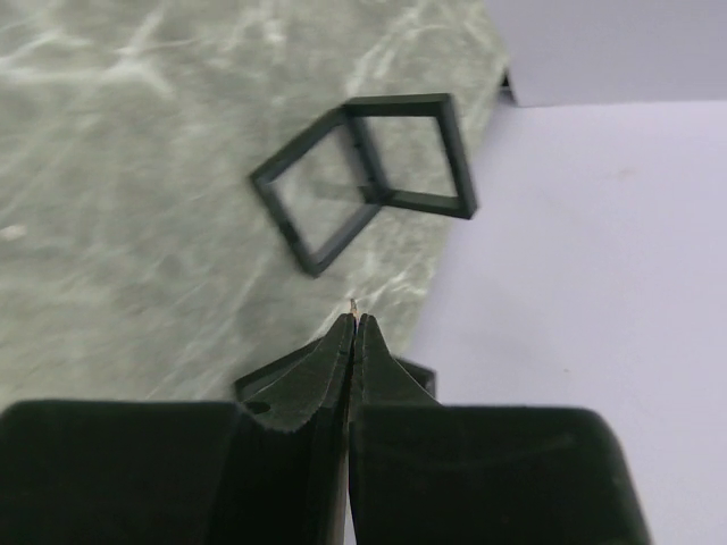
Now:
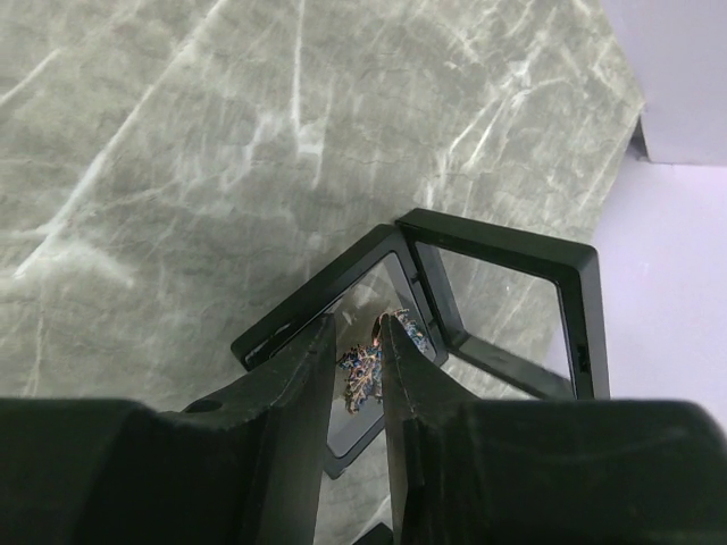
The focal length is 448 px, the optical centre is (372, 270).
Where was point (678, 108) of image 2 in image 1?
[530, 61]
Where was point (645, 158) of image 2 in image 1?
[514, 104]
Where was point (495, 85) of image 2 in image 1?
[394, 21]
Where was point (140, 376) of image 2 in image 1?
[170, 163]
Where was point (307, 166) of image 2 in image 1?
[272, 48]
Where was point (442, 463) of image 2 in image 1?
on the gripper
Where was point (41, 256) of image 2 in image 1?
[121, 66]
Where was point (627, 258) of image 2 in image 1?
[503, 176]
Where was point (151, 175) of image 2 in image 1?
[181, 31]
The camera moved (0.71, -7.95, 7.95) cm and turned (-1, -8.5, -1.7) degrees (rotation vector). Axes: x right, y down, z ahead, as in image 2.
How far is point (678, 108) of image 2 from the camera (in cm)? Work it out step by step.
Same point in image 1: (530, 61)
Lens distortion: small
Without the rotation = (530, 61) rotated by (1, 8.5, 1.7) degrees = (618, 43)
Disparity in y = 43 - 108 = -65 px
Pixels from centre = 43 - 270 = -227 px
Depth = (focal length × move down - pixels from centre × move ahead) / disparity = (448 × (-7.95) - (-227) × 7.95) / (-65) = (-3561.6 - (-1804.65)) / (-65) = -1756.95 / (-65) = 27.0 cm
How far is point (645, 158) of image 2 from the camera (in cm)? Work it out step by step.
Same point in image 1: (514, 104)
Lens distortion: small
Without the rotation = (514, 104) rotated by (1, 8.5, 1.7) degrees = (598, 90)
Disparity in y = 90 - 158 = -68 px
Pixels from centre = 90 - 270 = -180 px
Depth = (focal length × move down - pixels from centre × move ahead) / disparity = (448 × (-7.95) - (-180) × 7.95) / (-68) = (-3561.6 - (-1431)) / (-68) = -2130.6 / (-68) = 31.3 cm
